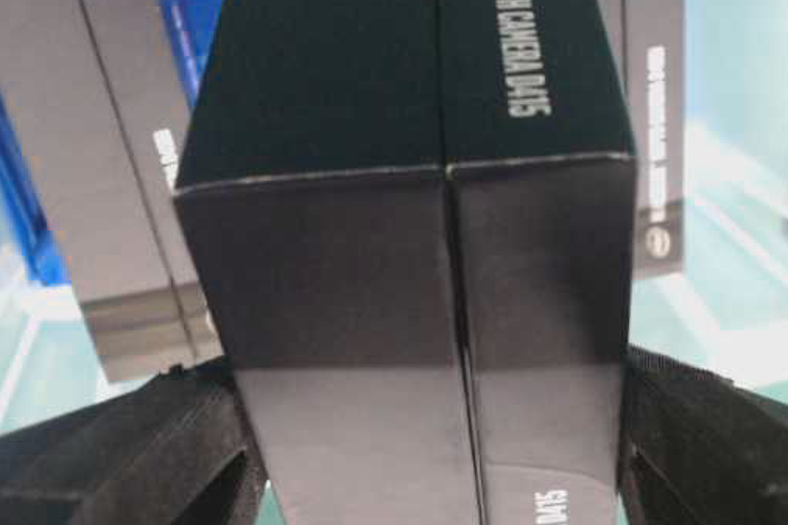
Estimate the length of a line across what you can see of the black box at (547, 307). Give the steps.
Actual span ≈ 2.1 cm
Opposite edges: (466, 313), (628, 302)
Span in the image = √((628 − 466)² + (313 − 302)²) = 162 px
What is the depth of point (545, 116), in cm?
12.0
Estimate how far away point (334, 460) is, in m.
0.151
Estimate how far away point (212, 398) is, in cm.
13.6
